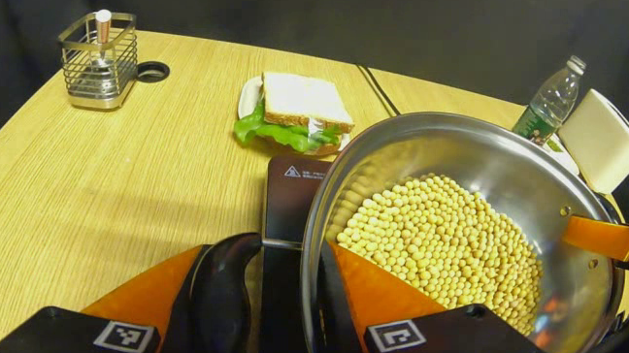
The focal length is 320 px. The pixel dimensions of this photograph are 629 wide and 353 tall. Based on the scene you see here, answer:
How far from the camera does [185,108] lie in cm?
35.8

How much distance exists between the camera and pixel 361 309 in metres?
0.101

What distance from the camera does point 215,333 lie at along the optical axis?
9.6 cm

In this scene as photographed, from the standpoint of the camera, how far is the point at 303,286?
0.381 feet

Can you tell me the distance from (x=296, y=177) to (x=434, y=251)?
0.130m

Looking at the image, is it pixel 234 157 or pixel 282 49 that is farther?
pixel 282 49

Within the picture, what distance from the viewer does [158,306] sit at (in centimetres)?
9.2

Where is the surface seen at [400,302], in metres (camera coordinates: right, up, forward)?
(0.033, -0.054, 0.104)

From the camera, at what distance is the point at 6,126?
0.765ft

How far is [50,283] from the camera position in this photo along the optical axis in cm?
16.6

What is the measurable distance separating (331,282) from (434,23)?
620 mm

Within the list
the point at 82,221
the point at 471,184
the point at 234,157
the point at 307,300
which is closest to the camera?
the point at 307,300

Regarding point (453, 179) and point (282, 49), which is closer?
point (453, 179)

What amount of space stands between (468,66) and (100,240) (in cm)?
76.3

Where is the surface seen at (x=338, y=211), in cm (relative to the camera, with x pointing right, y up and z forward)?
(1.5, -2.5, 19.3)

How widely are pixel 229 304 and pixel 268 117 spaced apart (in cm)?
25.3

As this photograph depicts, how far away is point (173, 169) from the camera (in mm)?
290

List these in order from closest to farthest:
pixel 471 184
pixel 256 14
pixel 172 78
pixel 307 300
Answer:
pixel 307 300, pixel 471 184, pixel 172 78, pixel 256 14

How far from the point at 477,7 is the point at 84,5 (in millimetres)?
866

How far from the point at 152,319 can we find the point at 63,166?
261 millimetres

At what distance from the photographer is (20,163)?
8.56 inches

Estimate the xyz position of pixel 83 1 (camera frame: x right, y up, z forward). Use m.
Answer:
(-0.490, 0.408, 0.424)

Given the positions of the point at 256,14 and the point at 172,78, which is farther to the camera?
the point at 256,14
